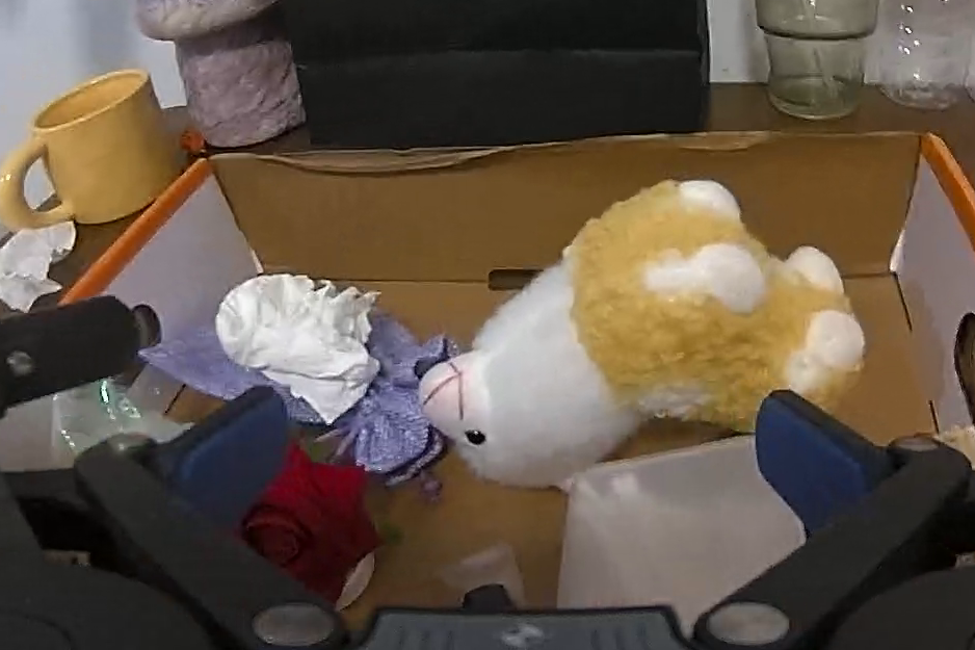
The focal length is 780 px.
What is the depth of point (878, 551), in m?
0.065
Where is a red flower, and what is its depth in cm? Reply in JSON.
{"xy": [312, 527], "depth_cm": 20.4}
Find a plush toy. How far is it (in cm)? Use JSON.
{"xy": [664, 311], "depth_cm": 19.5}
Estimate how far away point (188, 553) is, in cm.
6.4
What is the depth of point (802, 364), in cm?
21.3
